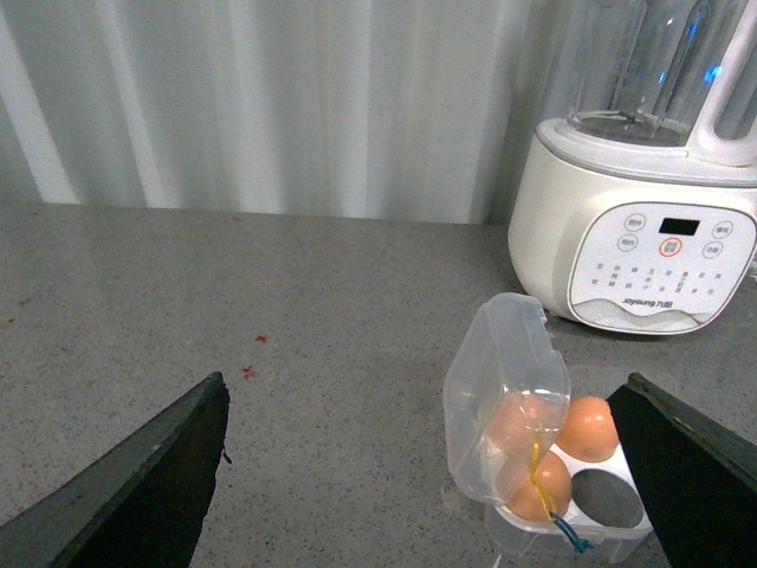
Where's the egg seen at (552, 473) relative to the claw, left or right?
Right
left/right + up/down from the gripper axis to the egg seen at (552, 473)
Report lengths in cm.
9.3 centimeters to the right / 15.8 centimeters down
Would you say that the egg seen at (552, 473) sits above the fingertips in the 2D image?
No
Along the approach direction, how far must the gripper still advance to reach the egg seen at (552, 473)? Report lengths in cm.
10.5 centimeters
